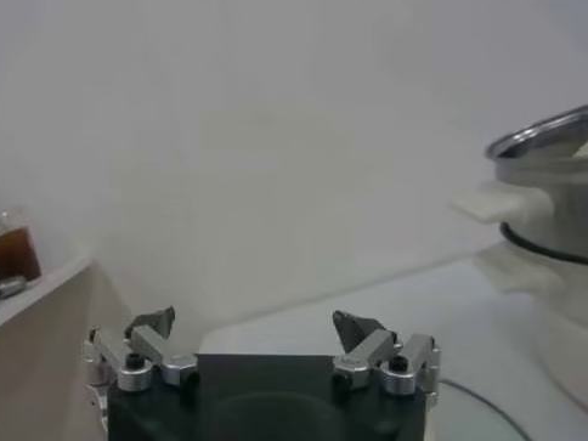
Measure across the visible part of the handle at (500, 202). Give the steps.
True size ≈ 7.0 cm
Opposite edges: (455, 199), (553, 206)
Size in pixels = sqrt((553 - 455)^2 + (206 - 199)^2) = 98 px
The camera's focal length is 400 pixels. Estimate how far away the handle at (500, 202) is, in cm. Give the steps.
Distance from the camera = focal length * true size / size in pixels = 400 * 7.0 / 98 = 28.6 cm
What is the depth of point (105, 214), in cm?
68.9
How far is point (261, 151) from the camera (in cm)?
63.9
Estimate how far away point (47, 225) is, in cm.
70.5
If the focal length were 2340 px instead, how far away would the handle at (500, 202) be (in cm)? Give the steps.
Distance from the camera = focal length * true size / size in pixels = 2340 * 7.0 / 98 = 167.1 cm
